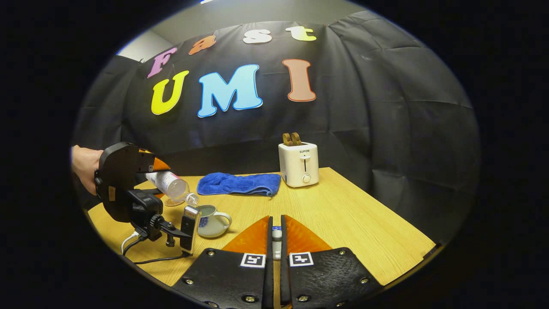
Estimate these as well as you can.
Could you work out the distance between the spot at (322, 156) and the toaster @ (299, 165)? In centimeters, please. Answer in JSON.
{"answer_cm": 29.8}
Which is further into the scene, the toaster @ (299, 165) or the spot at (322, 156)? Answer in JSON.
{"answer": "spot at (322, 156)"}
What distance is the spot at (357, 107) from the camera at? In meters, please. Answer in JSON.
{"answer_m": 0.547}
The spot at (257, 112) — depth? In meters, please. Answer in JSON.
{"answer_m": 0.643}
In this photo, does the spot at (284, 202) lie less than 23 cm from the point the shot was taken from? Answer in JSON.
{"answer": false}
